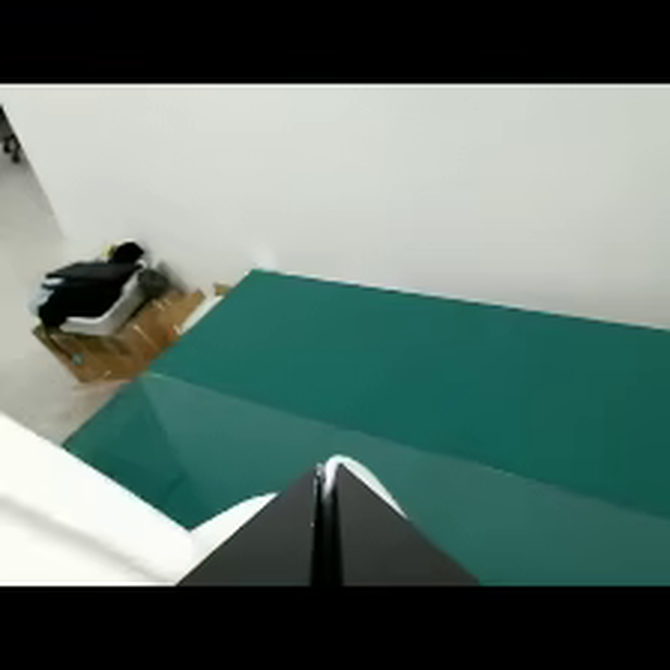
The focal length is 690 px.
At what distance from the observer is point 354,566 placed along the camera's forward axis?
0.113 metres

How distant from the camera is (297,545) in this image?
12.2cm

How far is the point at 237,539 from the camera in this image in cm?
12.4

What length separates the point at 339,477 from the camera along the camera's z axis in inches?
6.14

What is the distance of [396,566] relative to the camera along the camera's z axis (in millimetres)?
112
